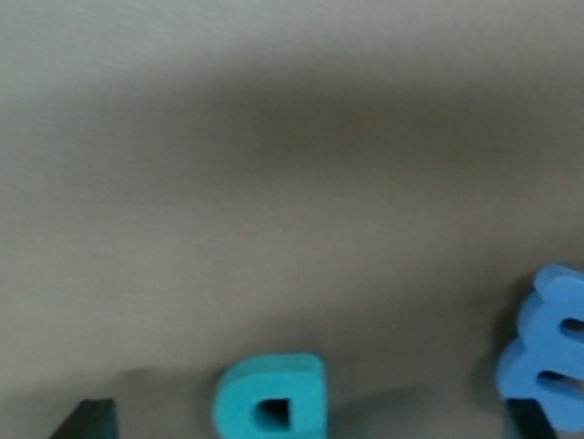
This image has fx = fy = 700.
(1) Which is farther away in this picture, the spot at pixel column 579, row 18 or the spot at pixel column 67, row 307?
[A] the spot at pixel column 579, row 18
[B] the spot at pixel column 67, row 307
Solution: B
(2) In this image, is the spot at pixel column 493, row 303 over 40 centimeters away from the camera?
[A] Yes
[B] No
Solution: B
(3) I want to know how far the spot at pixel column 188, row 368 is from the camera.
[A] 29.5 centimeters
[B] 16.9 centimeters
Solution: B
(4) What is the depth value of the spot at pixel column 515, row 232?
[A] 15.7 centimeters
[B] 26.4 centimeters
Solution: A
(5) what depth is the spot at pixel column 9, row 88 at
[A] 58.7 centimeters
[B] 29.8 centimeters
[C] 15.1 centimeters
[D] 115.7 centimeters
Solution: C
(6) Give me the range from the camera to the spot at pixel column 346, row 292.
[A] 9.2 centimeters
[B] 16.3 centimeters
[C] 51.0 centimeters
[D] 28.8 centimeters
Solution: B
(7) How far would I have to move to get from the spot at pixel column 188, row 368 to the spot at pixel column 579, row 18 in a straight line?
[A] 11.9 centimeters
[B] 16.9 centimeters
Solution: A
